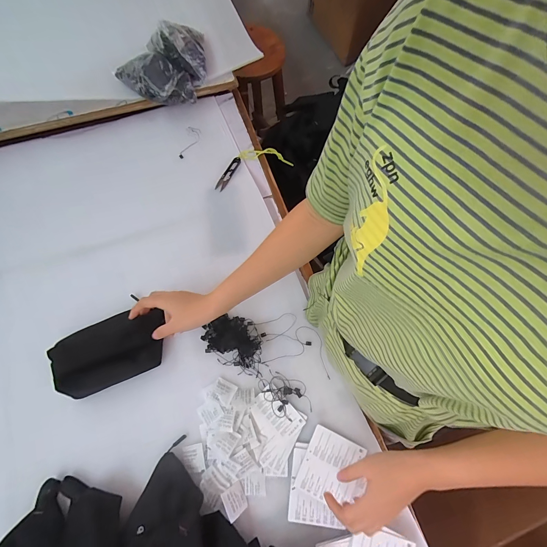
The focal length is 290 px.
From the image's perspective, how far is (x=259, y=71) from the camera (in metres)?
1.01

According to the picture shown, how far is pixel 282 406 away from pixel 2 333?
550mm

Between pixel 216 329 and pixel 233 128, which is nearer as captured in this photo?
pixel 216 329

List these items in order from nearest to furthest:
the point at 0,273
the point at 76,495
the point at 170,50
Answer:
the point at 76,495
the point at 0,273
the point at 170,50

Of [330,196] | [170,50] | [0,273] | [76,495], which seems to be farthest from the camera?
[170,50]

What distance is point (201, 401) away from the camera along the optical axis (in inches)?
20.42

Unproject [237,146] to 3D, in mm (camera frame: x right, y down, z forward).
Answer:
(-87, -311, 712)

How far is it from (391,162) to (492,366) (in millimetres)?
162

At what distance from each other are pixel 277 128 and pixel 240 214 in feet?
1.58

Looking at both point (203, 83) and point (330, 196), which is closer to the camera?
point (330, 196)

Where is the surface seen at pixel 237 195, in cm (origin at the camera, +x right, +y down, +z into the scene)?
(-8.2, -17.6, 65.6)

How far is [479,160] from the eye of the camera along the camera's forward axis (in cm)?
17.6

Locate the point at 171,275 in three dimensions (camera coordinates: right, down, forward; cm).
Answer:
(-20.3, 0.4, 57.9)

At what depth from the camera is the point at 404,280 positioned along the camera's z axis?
239 mm

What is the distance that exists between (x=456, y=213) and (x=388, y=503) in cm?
36.9

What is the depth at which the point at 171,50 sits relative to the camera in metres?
0.65

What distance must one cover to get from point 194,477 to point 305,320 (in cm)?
31.8

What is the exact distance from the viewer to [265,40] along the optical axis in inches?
41.06

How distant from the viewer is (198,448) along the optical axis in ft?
1.58

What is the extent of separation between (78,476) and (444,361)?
23.34 inches

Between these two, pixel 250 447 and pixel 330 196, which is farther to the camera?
pixel 250 447

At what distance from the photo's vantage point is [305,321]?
0.56 m

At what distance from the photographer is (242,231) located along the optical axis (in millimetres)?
627
